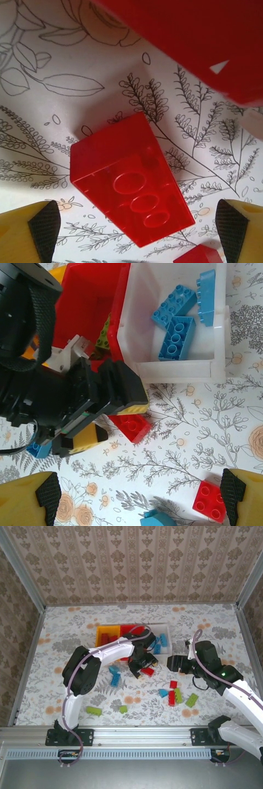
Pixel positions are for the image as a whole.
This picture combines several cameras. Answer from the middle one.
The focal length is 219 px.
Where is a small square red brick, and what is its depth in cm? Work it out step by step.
Position in the image: (208, 498)
Edges: (206, 516), (217, 485)
Size in pixels = sqrt((217 - 206)^2 + (516 - 485)^2) = 33 px
True size: about 3.3 cm
Distance from the camera = focal length * true size / size in pixels = 219 * 3.3 / 33 = 21.9 cm
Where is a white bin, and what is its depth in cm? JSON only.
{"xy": [175, 369], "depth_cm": 25.9}
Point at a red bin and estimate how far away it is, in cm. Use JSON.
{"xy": [88, 313], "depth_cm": 38.9}
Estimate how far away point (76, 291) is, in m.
0.36
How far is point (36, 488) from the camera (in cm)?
7.4
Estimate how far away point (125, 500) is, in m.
0.28
